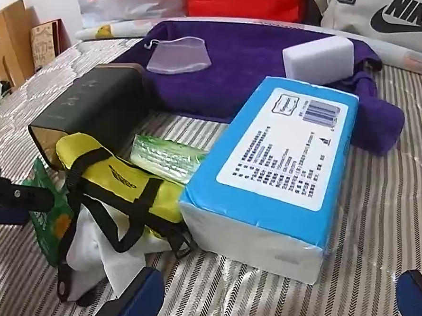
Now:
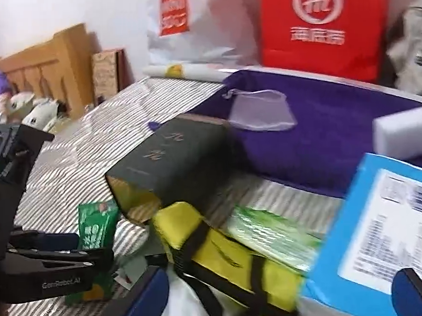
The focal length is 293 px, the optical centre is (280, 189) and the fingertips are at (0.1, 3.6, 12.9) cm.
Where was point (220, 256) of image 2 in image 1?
[113, 176]
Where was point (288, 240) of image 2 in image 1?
[179, 158]
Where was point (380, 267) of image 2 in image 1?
[260, 171]
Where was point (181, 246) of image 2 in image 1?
[72, 165]
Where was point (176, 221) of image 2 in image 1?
[73, 146]
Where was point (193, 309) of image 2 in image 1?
[92, 230]
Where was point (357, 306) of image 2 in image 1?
[234, 208]
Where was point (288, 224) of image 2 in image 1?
[182, 146]
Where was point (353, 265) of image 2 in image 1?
[233, 171]
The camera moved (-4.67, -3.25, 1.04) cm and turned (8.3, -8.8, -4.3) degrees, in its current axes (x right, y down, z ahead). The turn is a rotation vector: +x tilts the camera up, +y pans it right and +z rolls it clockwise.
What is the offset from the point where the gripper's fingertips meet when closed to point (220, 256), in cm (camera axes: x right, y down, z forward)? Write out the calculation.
In image 1: (113, 176)
Lens distortion: too large to triangulate
Estimated depth: about 17.4 cm
Right of the camera: about -3.7 cm
Down from the camera: about 4.1 cm
Offset = (right, down, depth) - fingertips = (-3.7, 4.1, 17.4) - (0.1, 3.6, 12.9) = (-3.8, 0.5, 4.5) cm
Is that point where the fingertips would close? no
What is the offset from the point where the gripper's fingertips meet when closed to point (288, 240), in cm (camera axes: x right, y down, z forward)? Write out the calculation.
In image 1: (179, 158)
Lens distortion: too large to triangulate
Estimated depth: about 20.5 cm
Right of the camera = (x - centre x) * depth / focal length = (288 - 280) * 20.5 / 293 = 0.6 cm
Down from the camera = (y - centre y) * depth / focal length = (240 - 189) * 20.5 / 293 = 3.6 cm
Offset = (right, down, depth) - fingertips = (0.6, 3.6, 20.5) - (0.1, 3.6, 12.9) = (0.5, 0.0, 7.6) cm
Is that point where the fingertips would close? no
